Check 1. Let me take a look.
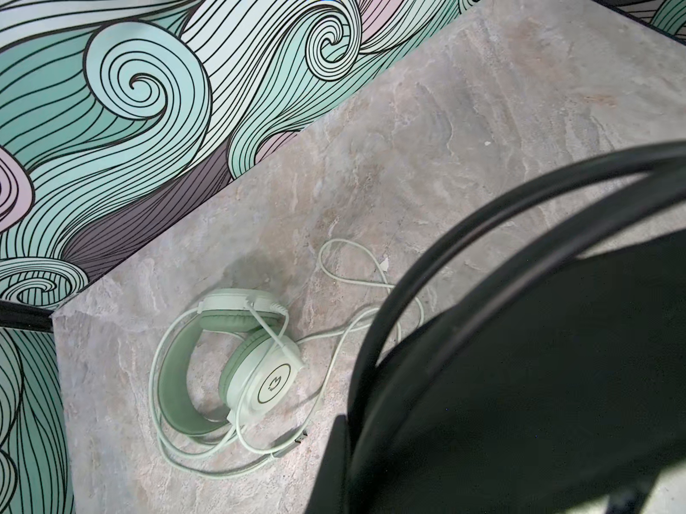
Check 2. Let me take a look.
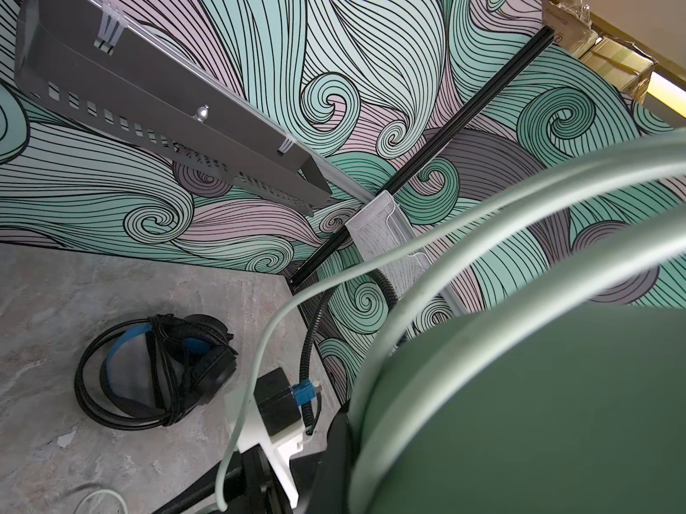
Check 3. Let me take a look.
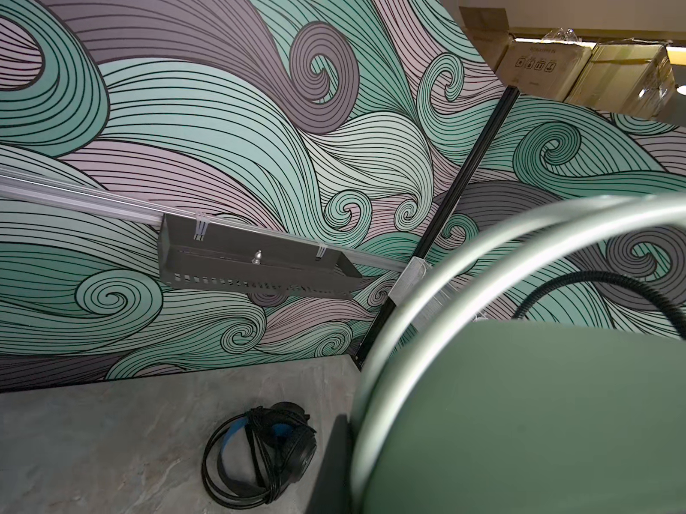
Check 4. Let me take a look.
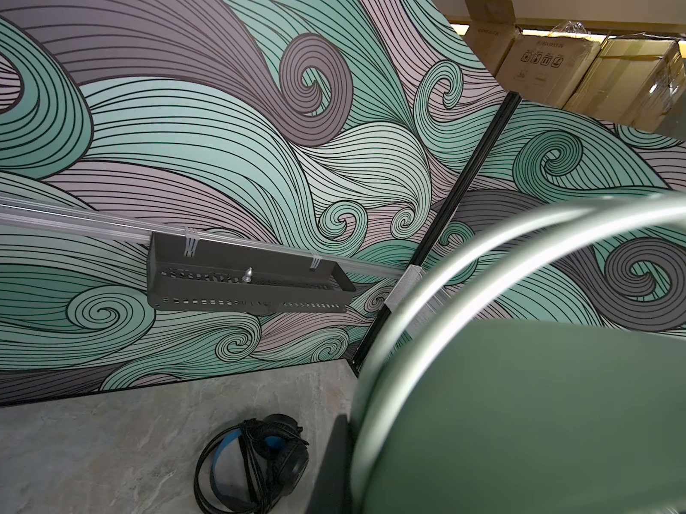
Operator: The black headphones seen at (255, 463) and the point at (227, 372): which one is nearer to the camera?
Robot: The black headphones seen at (255, 463)
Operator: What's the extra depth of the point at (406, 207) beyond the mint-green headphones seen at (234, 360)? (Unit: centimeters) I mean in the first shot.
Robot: Approximately 12cm
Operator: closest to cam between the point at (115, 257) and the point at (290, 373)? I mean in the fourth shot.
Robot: The point at (115, 257)
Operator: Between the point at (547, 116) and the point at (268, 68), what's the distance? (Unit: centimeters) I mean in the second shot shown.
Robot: Approximately 64cm
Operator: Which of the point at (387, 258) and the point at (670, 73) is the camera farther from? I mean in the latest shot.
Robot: The point at (670, 73)
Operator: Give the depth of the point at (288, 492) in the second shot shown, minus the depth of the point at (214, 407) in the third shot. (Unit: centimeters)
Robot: -46cm
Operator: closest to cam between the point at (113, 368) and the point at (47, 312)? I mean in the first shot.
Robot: The point at (113, 368)
